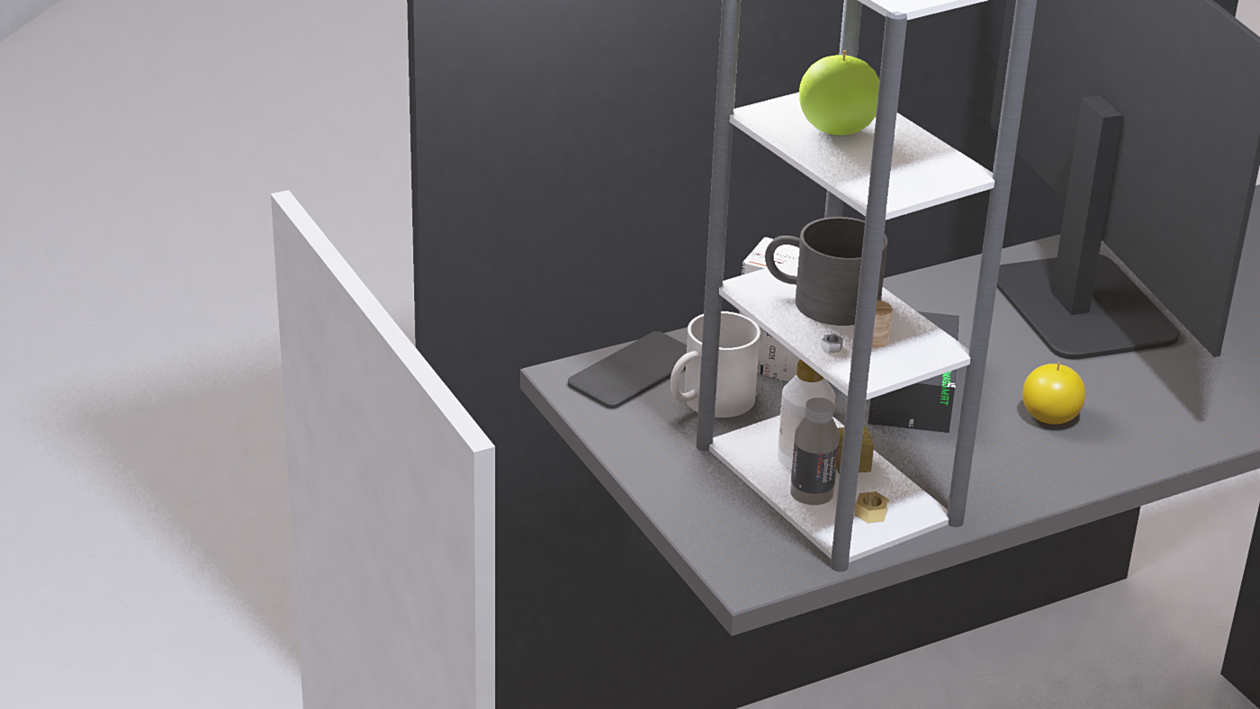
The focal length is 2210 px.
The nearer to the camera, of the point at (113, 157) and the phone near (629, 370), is the phone near (629, 370).
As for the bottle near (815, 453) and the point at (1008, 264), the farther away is the point at (1008, 264).
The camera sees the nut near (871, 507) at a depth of 234 cm.
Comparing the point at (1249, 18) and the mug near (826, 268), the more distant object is the point at (1249, 18).
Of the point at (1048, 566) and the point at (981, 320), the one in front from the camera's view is the point at (981, 320).
